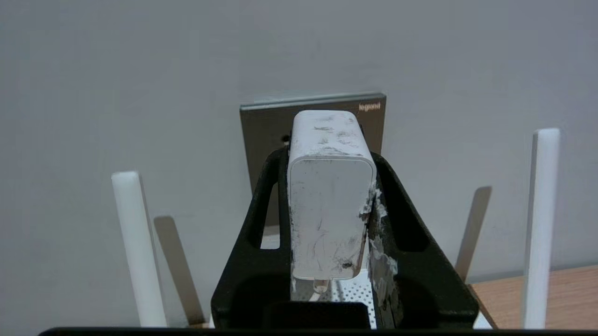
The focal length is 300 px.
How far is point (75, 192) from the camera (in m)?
0.195
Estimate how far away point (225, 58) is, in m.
0.161
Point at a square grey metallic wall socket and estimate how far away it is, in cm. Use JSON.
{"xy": [266, 118], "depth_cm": 16.8}
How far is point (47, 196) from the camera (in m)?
0.195
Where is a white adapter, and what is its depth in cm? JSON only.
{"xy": [331, 171], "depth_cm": 8.5}
